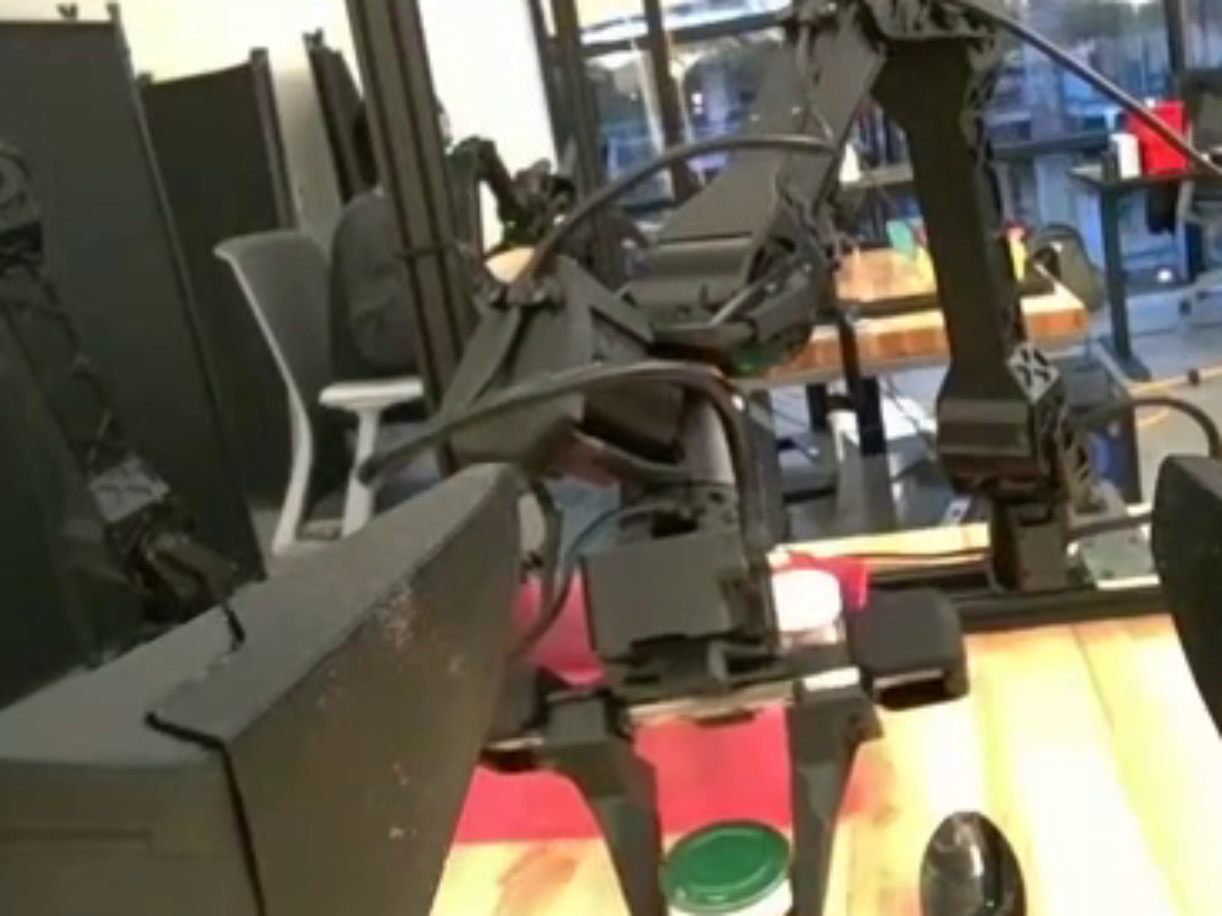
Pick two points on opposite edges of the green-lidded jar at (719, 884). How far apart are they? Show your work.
Actual span ≈ 4.3 cm
Endpoints: (666, 884), (790, 884)
Apparent span = 790 - 666 = 124 px
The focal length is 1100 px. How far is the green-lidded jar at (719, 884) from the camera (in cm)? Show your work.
Depth = focal length · actual span / apparent span = 1100 · 4.3 / 124 = 38.1 cm
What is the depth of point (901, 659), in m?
0.369
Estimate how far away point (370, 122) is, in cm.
69.4
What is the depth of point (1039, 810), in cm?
52.6
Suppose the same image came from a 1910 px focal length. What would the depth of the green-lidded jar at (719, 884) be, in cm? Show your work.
Depth = focal length · actual span / apparent span = 1910 · 4.3 / 124 = 66.2 cm
